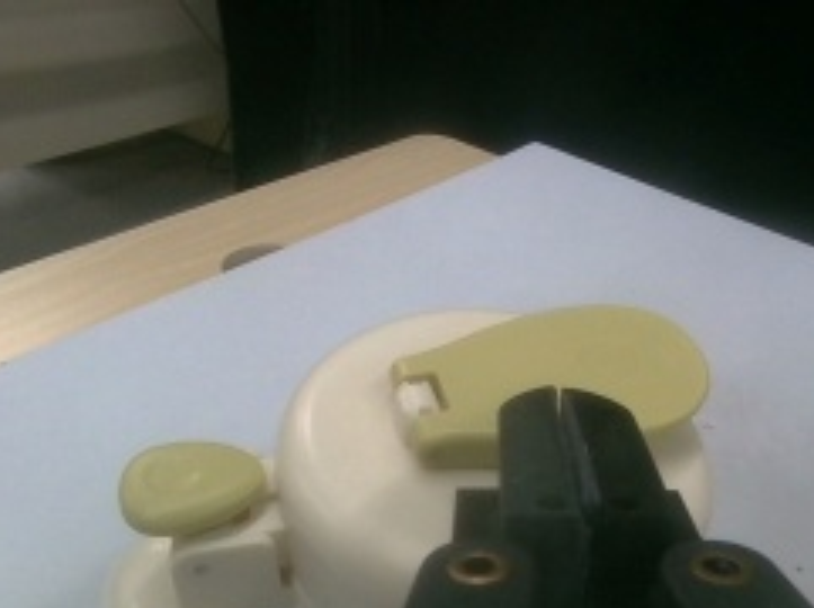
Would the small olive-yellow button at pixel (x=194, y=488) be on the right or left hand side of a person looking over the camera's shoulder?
Left.
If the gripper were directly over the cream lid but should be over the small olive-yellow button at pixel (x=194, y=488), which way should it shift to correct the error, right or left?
Left.
